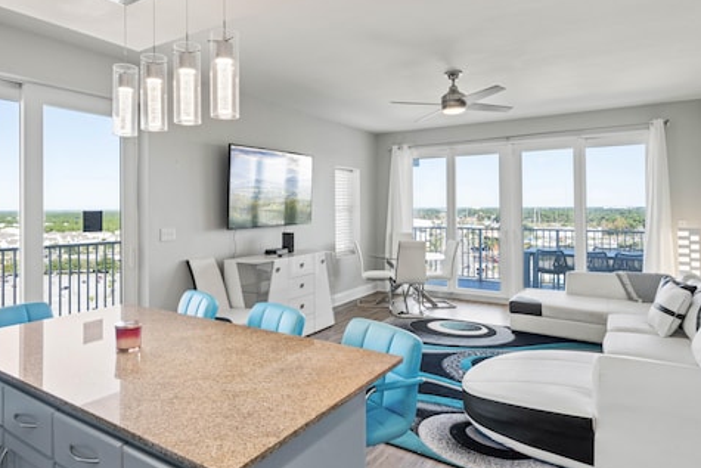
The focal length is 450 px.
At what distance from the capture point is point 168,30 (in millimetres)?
2059

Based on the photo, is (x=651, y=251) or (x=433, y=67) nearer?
(x=433, y=67)

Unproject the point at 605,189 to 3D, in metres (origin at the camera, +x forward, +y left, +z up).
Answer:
(6.18, -3.24, 0.59)

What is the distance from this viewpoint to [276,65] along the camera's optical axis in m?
3.79

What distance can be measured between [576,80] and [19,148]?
4.85 metres

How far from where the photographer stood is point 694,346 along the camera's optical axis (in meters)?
3.20

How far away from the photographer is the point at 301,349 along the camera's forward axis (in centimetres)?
180

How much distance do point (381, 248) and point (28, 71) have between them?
573 cm

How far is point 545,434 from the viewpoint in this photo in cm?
256

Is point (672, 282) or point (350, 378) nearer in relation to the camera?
point (350, 378)

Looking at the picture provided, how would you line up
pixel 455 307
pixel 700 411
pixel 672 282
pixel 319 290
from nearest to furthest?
pixel 700 411 → pixel 672 282 → pixel 319 290 → pixel 455 307

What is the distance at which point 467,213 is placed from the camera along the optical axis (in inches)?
275

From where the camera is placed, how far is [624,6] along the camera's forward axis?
2.90 meters

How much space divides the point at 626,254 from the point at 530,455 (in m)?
4.39

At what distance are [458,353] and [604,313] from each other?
1.46 m

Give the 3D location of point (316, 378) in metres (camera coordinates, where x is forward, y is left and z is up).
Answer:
(1.48, 0.11, -0.46)

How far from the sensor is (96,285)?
3.56m

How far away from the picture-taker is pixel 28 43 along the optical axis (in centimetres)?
284

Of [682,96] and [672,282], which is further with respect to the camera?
[682,96]

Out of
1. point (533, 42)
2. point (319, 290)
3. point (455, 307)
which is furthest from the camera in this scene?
point (455, 307)

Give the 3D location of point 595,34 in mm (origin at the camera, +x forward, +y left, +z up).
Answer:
(3357, -1738, 1437)

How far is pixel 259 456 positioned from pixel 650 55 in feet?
14.2

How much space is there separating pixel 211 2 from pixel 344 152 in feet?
16.0
